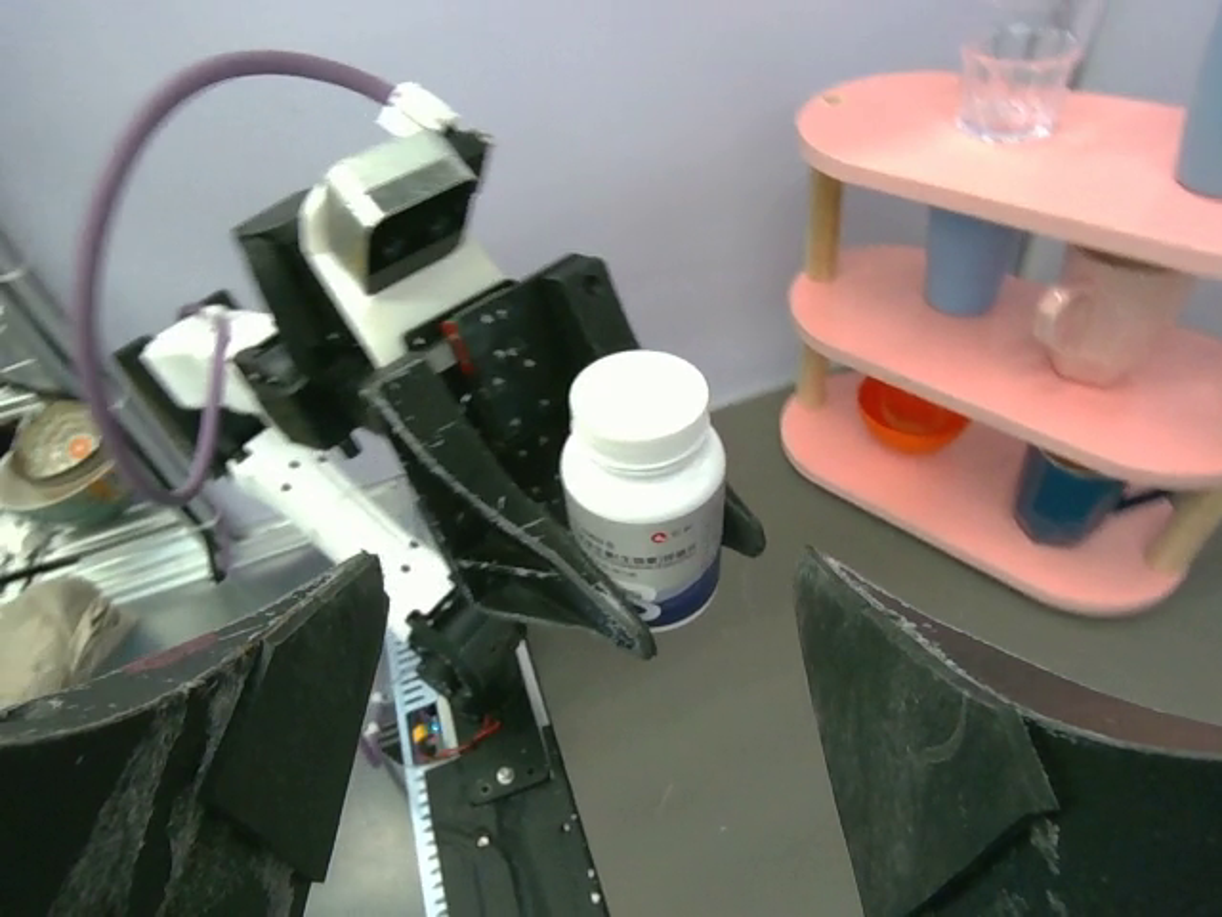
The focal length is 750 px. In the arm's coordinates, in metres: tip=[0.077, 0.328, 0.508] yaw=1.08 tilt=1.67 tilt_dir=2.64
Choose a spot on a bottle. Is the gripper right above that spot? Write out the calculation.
Bottle: pixel (644, 488)
Going straight down, the gripper lands: below the picture
Gap right in the picture ≈ 0.011 m
Gap up in the picture ≈ 0.054 m
Picture right, in the arm's axes = (cos(yaw), sin(yaw)) = (cos(1.08), sin(1.08)) = (0.471, 0.882)
Picture up, in the arm's axes = (-sin(yaw), cos(yaw)) = (-0.882, 0.471)
Move = gap right · picture right + gap up · picture up = 0.011 · (0.471, 0.882) + 0.054 · (-0.882, 0.471) = (-0.042, 0.035) m
Goal = tip + move = (0.077, 0.328) + (-0.042, 0.035) = (0.035, 0.363) m
Length of the move = √((-0.042)² + 0.035²) = 0.055 m
Lined up (within 0.02 m)? 0.055 ≥ 0.02, so no
